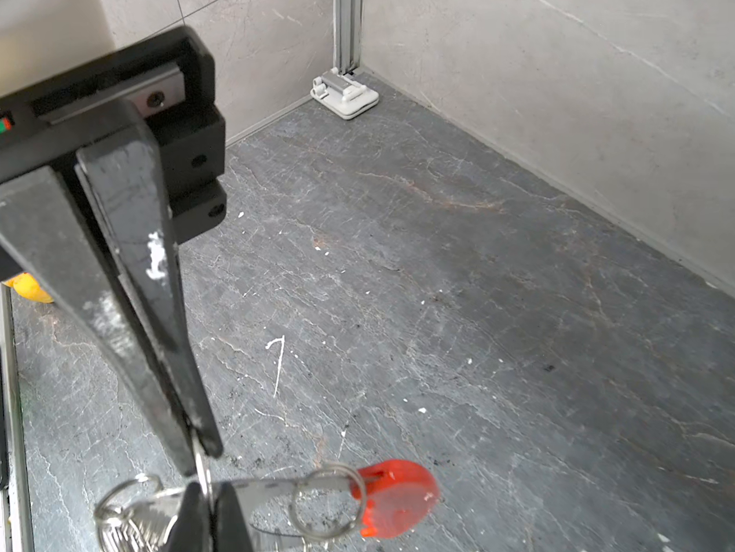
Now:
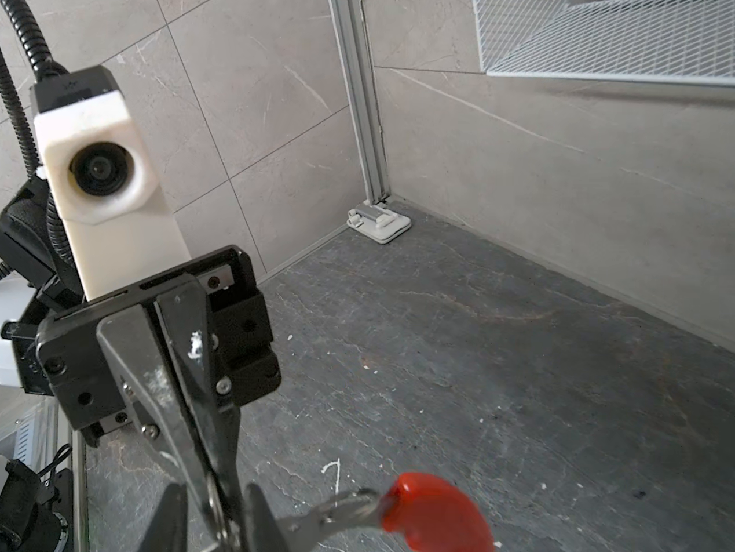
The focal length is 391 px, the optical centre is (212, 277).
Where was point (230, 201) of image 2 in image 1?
hidden
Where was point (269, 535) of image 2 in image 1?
on the gripper
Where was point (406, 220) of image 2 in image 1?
[374, 95]
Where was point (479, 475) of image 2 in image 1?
[414, 351]
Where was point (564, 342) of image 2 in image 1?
[509, 231]
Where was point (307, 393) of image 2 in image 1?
[256, 272]
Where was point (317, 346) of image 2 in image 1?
[269, 225]
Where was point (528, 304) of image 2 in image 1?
[482, 193]
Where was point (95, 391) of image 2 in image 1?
moved
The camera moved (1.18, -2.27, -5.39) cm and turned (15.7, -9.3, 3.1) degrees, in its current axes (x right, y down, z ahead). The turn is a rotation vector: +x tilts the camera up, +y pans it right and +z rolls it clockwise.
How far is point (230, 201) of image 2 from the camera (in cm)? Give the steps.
In image 1: hidden, so can't triangulate
Depth by eye ≈ 75.2 cm
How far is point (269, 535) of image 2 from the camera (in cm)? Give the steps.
In image 1: it moves with the camera, so can't triangulate
Depth by eye ≈ 7.2 cm
